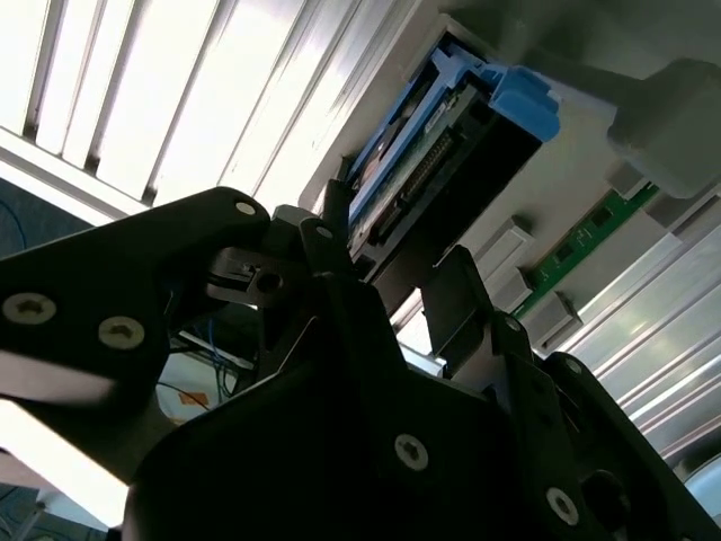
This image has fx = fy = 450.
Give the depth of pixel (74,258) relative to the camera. Somewhere near 75 millimeters.
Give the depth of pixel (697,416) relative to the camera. Somewhere near 370 millimeters.
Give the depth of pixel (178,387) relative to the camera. Somewhere near 1368 millimeters.
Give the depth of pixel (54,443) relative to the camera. Somewhere near 62 millimeters.
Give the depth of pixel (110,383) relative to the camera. Somewhere near 61 millimeters.
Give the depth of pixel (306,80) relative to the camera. Somewhere near 255 millimeters.
